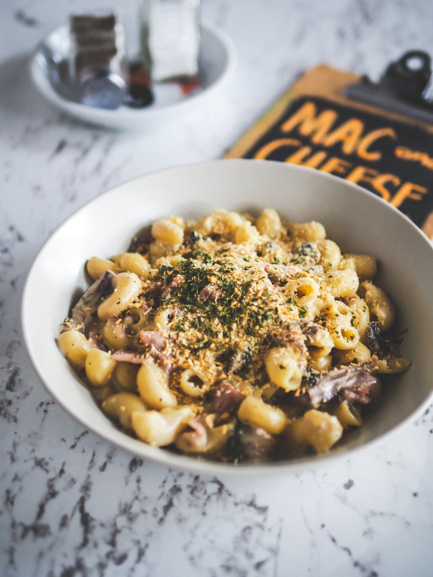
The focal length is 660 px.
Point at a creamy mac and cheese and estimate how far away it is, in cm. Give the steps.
Location: (233, 338)
Endpoints: (63, 332), (398, 341)
Apparent span = √((398 - 63)² + (341 - 332)²) = 335 px
Actual span ≈ 17.0 cm
Distance = focal length × actual span / apparent span = 660 × 17.0 / 335 = 33.5 cm
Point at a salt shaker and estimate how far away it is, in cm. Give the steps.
Location: (97, 60)
Endpoints: (93, 15), (104, 108)
Apparent span = √((104 - 93)² + (108 - 15)²) = 94 px
Actual span ≈ 6.7 cm
Distance = focal length × actual span / apparent span = 660 × 6.7 / 94 = 47.0 cm
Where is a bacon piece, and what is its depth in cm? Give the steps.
Location: (345, 384)
Endpoints: (307, 396), (373, 375)
Apparent span = √((373 - 307)² + (396 - 375)²) = 69 px
Actual span ≈ 3.4 cm
Distance = focal length × actual span / apparent span = 660 × 3.4 / 69 = 32.5 cm
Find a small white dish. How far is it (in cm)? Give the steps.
Location: (163, 94)
Endpoints: (39, 89), (232, 75)
Apparent span = √((232 - 39)² + (89 - 75)²) = 194 px
Actual span ≈ 14.7 cm
Distance = focal length × actual span / apparent span = 660 × 14.7 / 194 = 50.0 cm
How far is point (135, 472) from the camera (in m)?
0.32
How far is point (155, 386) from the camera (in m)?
0.32
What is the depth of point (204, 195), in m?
0.40
